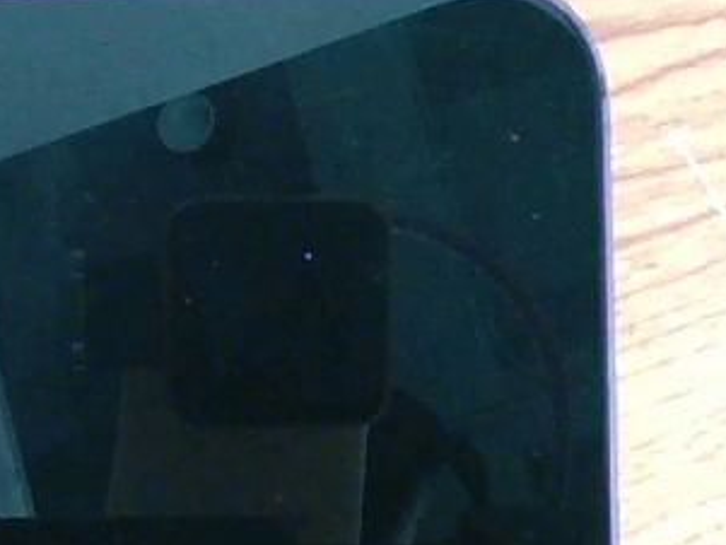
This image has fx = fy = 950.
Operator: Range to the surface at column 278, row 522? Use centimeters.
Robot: The depth is 8.6 cm.
